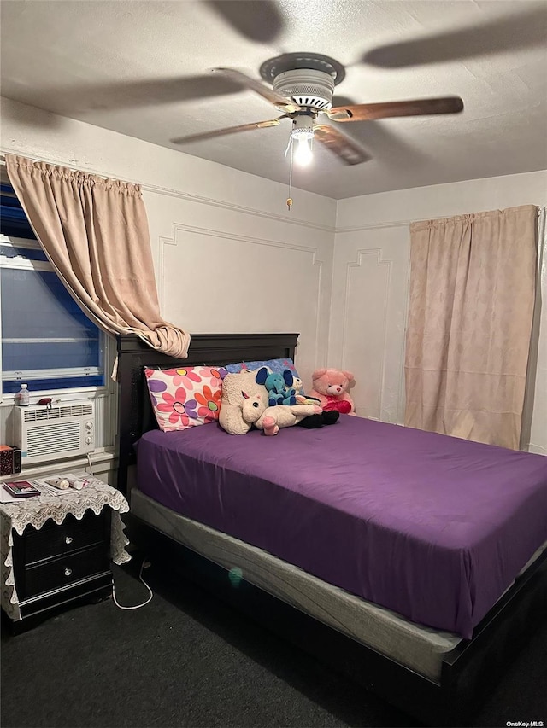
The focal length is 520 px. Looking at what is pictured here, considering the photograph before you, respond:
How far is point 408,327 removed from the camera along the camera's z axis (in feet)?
13.9

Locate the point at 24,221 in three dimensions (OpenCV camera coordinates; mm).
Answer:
(-1415, -811, 2963)

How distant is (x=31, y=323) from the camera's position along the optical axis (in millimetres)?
3016

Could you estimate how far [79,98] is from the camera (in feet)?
8.68

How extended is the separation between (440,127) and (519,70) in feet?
2.20

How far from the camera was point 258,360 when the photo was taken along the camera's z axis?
162 inches

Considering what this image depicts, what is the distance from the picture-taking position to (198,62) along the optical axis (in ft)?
7.22

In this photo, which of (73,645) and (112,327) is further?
(112,327)

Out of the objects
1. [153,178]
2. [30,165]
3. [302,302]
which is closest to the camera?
[30,165]

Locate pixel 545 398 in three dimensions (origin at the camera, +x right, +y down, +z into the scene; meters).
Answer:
(1.90, 0.24, 3.63)

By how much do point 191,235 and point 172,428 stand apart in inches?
54.0

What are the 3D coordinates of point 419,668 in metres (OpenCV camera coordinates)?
(0.52, 1.08, 1.85)

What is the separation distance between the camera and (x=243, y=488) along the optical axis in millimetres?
2553

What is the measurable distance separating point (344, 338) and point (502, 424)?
5.17 ft

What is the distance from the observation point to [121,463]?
323 cm

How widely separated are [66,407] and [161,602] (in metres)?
1.19

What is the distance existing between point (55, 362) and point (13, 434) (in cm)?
48

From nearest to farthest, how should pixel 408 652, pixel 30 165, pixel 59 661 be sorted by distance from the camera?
pixel 408 652
pixel 59 661
pixel 30 165

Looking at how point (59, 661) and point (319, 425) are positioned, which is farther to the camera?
point (319, 425)

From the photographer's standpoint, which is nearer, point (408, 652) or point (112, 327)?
point (408, 652)

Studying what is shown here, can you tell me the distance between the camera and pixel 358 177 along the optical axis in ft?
13.0

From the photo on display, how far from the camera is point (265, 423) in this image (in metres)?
3.16

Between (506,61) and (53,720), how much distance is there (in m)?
3.07
